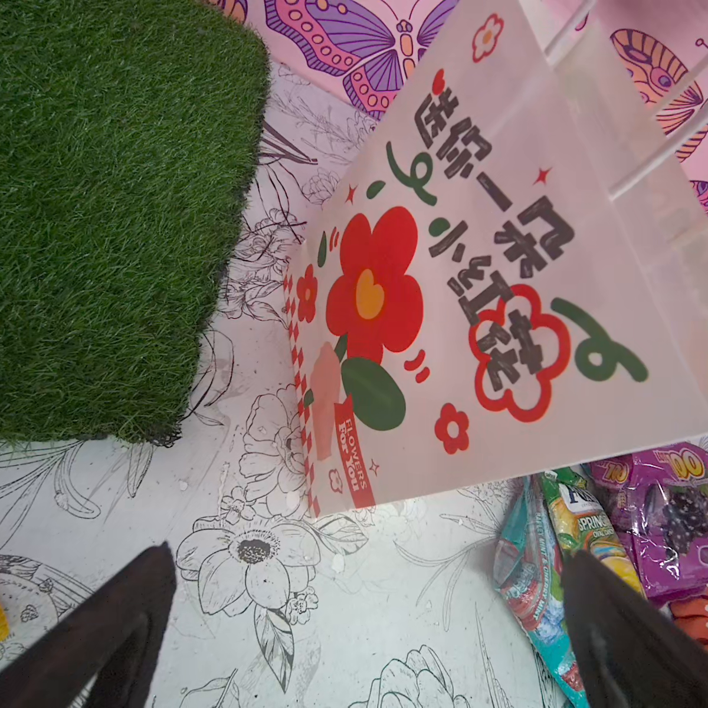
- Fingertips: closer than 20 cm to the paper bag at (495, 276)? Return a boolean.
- true
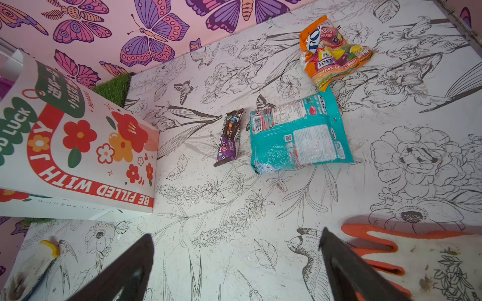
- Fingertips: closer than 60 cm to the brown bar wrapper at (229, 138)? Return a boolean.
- true
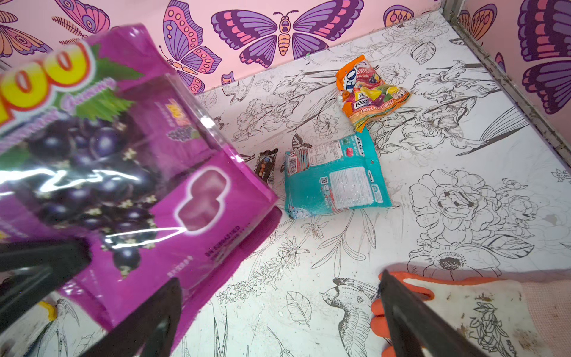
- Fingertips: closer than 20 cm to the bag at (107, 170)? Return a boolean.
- true
